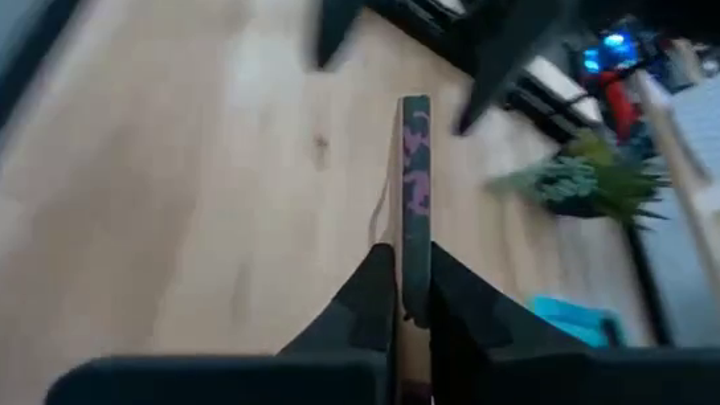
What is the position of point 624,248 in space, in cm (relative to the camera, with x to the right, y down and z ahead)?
(41.1, 7.1, 66.2)

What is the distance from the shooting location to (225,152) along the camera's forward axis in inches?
11.43

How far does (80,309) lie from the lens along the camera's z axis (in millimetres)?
208

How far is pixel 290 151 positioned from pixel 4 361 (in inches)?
7.95

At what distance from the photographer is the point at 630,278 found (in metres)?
0.632

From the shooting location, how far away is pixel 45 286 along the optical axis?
20.3 centimetres

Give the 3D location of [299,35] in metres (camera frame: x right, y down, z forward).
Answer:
(-0.054, -0.150, 0.382)

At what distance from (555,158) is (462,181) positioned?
0.163 meters

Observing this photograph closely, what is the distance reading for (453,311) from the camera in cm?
7.1

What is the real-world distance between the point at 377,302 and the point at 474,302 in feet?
0.054

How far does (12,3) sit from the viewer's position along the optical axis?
0.795ft

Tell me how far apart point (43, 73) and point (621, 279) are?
69.0 cm

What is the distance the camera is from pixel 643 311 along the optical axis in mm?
616

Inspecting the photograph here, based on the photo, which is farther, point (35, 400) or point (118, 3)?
point (118, 3)

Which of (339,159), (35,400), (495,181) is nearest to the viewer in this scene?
(35,400)

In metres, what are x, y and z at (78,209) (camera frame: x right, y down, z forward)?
(-0.146, 0.004, 0.224)

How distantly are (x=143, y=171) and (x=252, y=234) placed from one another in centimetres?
7.5

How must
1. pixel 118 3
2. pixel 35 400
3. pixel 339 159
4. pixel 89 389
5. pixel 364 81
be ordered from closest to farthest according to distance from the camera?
1. pixel 89 389
2. pixel 35 400
3. pixel 118 3
4. pixel 339 159
5. pixel 364 81

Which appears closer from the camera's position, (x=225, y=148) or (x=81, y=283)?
(x=81, y=283)

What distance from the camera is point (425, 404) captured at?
0.073 meters

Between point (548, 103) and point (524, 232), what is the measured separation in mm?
241

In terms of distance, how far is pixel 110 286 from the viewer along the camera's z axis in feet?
0.722

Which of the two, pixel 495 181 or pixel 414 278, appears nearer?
pixel 414 278
